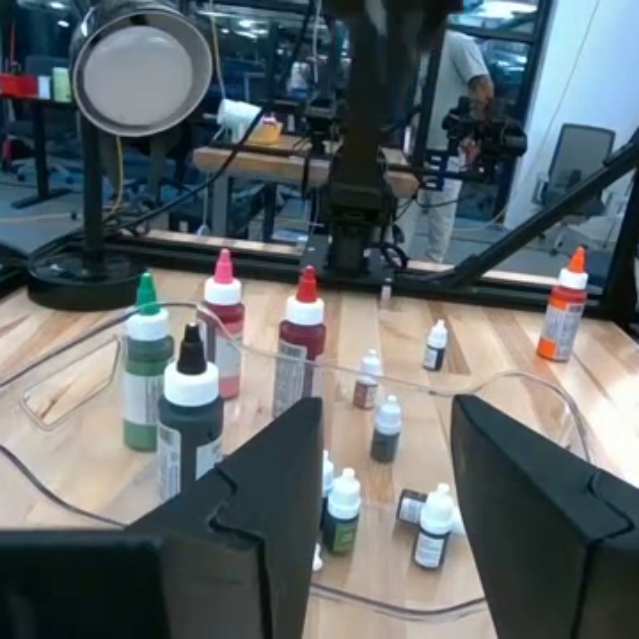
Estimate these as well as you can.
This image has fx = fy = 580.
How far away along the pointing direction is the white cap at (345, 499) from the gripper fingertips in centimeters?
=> 16.7
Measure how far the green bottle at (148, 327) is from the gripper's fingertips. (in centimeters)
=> 28.8
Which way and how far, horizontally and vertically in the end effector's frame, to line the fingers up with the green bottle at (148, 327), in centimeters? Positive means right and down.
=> [-13.3, 7.0]
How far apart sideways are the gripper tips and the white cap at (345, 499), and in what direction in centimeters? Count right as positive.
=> -0.8
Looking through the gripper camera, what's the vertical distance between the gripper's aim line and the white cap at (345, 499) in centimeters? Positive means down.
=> 14.2
